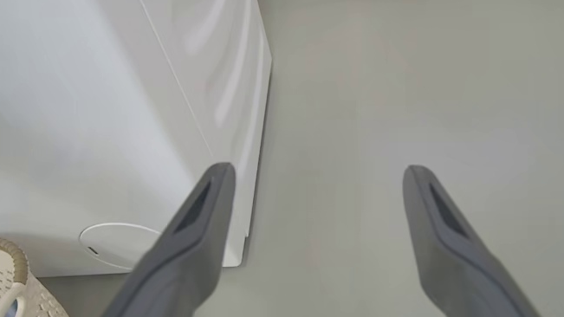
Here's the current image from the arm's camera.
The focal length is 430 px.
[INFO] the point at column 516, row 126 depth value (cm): 56
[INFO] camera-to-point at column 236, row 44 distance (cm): 53
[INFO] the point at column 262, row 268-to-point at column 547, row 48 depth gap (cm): 13
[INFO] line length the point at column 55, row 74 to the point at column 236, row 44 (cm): 27
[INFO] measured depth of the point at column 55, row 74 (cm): 29
